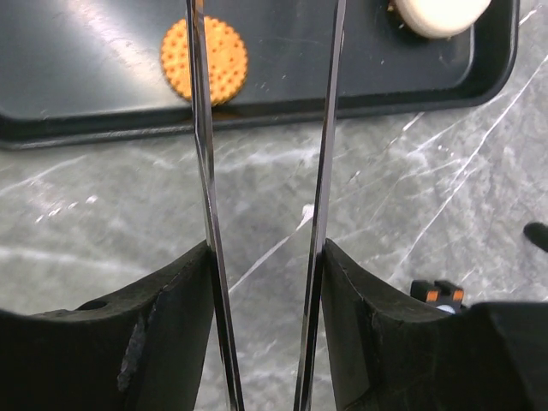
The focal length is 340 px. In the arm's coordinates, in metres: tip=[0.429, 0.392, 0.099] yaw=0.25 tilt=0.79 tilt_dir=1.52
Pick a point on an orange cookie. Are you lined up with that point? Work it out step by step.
Orange cookie: pixel (227, 53)
Going straight down, the gripper lands at: (241, 217)
Gap right in the image ≈ -0.009 m
Gap up in the image ≈ 0.096 m
Image right, in the arm's axes = (cos(yaw), sin(yaw)) = (cos(0.25), sin(0.25)) = (0.969, 0.247)
Image up, in the arm's axes = (-sin(yaw), cos(yaw)) = (-0.247, 0.969)
Move = gap right × image right + gap up × image up = -0.009 × (0.969, 0.247) + 0.096 × (-0.247, 0.969) = (-0.032, 0.091) m
Goal = tip + move = (0.429, 0.392) + (-0.032, 0.091) = (0.397, 0.483) m
Length of the move = √((-0.032)² + 0.091²) = 0.096 m
Lined up (within 0.02 m)? 0.096 ≥ 0.02, so no
